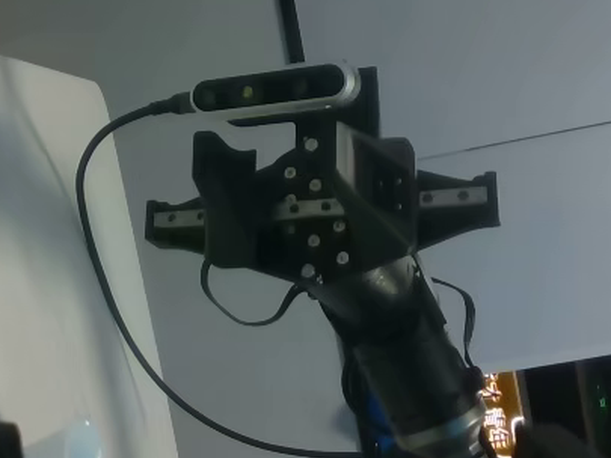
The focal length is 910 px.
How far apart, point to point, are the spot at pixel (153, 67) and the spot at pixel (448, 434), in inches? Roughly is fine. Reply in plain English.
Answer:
The spot at pixel (153, 67) and the spot at pixel (448, 434) are 29 in apart.
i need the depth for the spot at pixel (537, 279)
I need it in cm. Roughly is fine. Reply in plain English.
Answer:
The camera is separated from the spot at pixel (537, 279) by 113 cm.
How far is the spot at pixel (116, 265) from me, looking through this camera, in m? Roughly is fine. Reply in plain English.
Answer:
The distance between the lens and the spot at pixel (116, 265) is 0.73 m.
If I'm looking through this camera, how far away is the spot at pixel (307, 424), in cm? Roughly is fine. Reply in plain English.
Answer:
Along the camera's viewing axis, the spot at pixel (307, 424) is 108 cm out.
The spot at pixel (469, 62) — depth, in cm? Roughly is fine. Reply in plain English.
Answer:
The range from the camera to the spot at pixel (469, 62) is 111 cm.
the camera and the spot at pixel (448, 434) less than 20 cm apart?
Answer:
no
